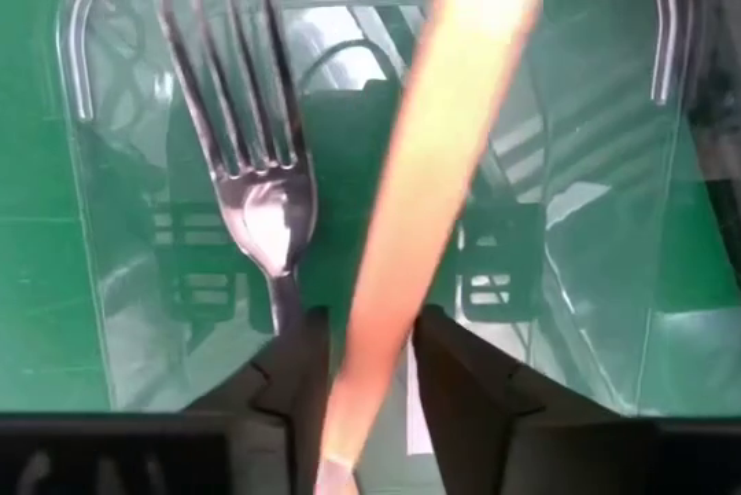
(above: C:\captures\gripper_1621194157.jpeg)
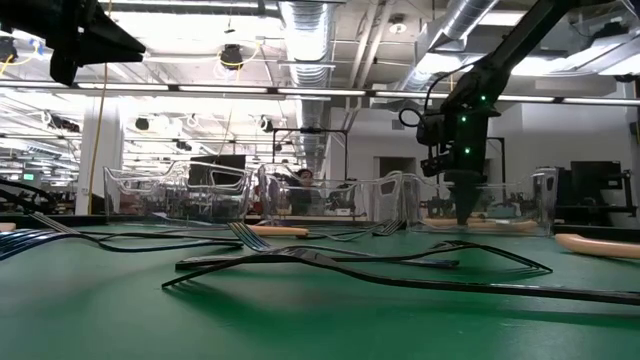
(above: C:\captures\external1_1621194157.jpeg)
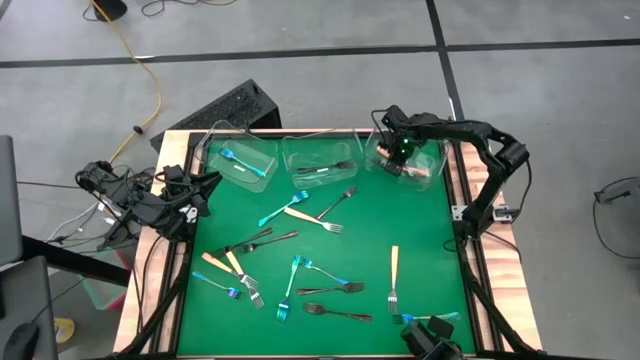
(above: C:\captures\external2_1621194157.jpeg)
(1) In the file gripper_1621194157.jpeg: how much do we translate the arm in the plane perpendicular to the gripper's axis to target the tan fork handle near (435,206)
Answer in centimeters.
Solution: right 1.0 cm, up 3.3 cm
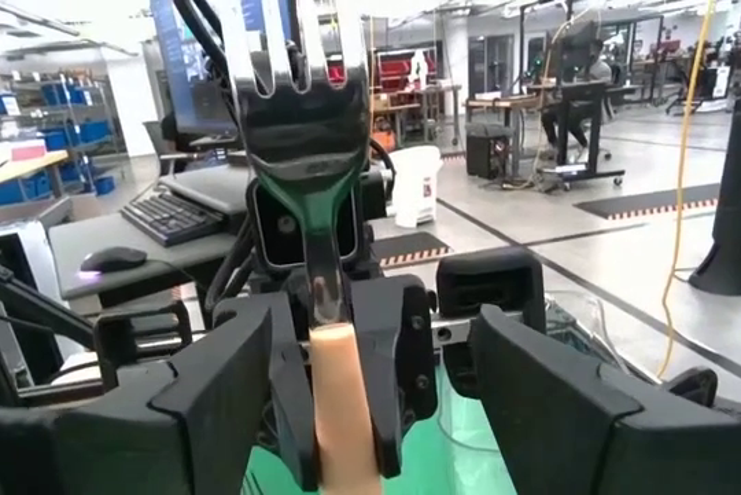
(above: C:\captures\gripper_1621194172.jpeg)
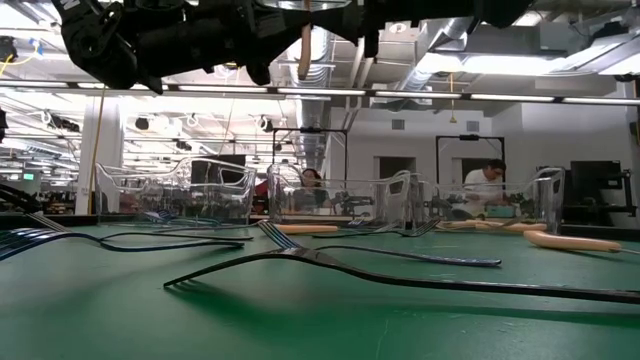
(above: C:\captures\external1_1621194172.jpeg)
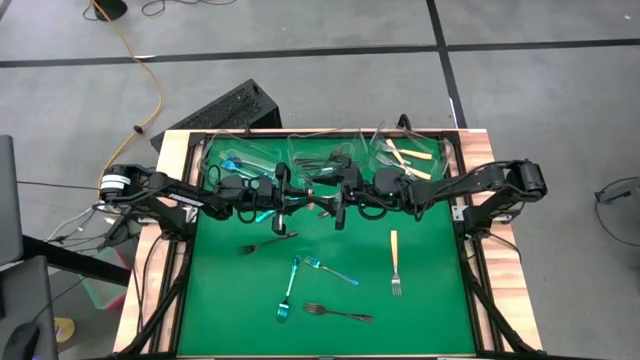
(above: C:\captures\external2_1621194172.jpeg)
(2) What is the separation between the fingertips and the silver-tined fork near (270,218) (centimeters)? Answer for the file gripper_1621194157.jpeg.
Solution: 3.8 cm
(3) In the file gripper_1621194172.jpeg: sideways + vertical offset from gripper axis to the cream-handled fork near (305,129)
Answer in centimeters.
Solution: left 1.7 cm, up 4.5 cm
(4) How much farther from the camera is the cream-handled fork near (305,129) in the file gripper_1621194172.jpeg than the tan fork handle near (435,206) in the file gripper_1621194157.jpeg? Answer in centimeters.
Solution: 2.3 cm
